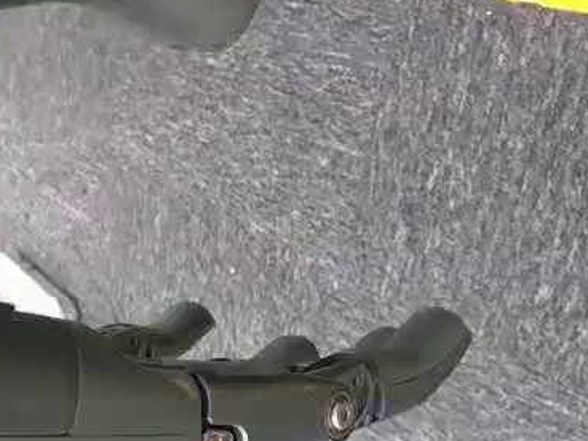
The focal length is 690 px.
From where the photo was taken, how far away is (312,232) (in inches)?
27.23

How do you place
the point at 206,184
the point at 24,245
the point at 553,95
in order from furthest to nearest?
the point at 24,245 > the point at 206,184 > the point at 553,95

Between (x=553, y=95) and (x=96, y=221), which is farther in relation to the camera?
(x=96, y=221)

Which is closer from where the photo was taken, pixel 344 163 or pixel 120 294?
pixel 344 163

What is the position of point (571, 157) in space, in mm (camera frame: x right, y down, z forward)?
(203, -46, 514)

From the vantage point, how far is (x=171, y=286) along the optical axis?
859mm

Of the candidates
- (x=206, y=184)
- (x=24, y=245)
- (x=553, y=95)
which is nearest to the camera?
(x=553, y=95)

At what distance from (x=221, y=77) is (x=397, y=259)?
0.281 metres

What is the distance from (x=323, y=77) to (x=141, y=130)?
0.296 meters

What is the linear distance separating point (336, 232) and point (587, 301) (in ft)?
0.786

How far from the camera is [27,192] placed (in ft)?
3.540

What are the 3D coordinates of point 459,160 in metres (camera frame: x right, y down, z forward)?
(0.136, -0.049, 0.575)

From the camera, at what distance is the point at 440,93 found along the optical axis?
57.9cm

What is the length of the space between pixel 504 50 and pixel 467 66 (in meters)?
0.032

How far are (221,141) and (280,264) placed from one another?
5.99 inches

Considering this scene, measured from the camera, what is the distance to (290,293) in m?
0.724

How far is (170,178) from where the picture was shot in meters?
0.831

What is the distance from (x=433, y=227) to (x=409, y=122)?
0.093 metres

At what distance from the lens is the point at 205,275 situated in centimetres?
81.4

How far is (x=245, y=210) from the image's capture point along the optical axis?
0.751 meters

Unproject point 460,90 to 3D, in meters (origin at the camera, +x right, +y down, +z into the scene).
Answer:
(0.134, -0.104, 0.565)

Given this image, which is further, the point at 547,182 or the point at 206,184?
the point at 206,184

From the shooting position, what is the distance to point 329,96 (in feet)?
2.148
